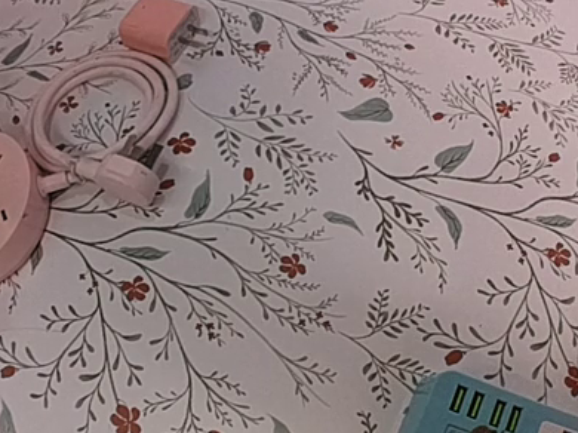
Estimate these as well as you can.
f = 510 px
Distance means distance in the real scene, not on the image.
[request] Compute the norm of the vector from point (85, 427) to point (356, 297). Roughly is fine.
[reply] 16 cm
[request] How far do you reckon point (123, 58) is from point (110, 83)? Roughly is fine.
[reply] 2 cm
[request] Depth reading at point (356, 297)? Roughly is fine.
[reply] 27 cm
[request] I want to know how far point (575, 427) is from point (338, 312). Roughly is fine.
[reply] 14 cm
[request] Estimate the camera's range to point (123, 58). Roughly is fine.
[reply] 33 cm
